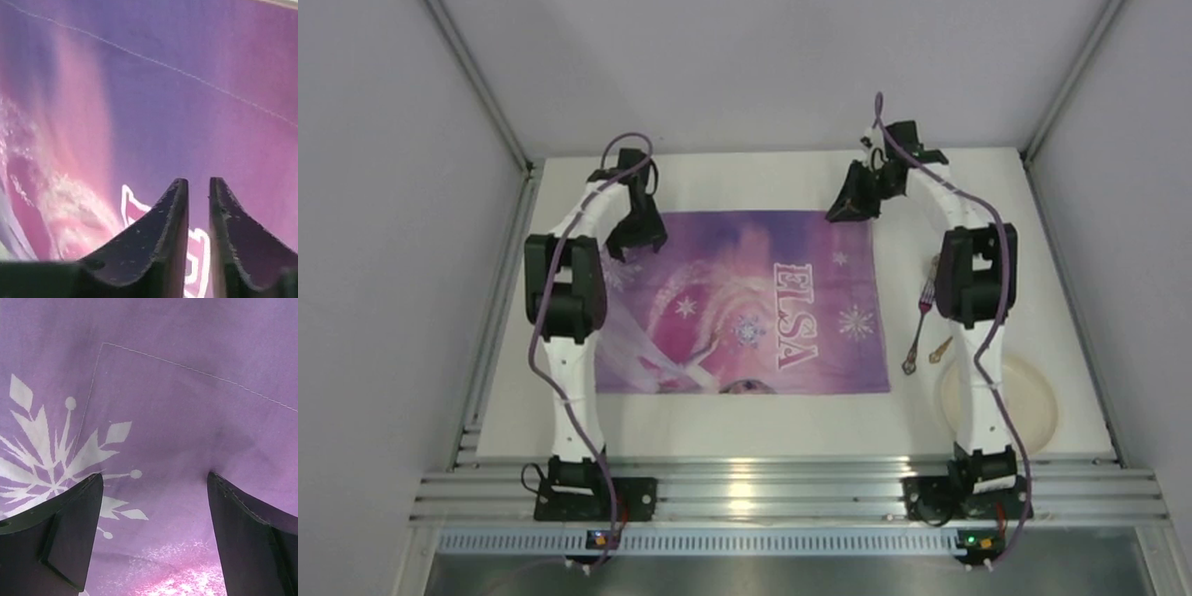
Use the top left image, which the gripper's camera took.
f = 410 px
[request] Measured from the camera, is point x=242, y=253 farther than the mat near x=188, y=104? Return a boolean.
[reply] false
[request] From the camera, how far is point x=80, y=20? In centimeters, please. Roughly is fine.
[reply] 25 cm
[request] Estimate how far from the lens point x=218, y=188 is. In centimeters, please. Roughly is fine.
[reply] 13 cm
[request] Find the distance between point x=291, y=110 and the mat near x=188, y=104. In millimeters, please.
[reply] 61 mm
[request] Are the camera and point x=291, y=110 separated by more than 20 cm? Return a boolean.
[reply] false
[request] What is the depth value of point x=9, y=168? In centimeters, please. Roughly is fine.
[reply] 47 cm
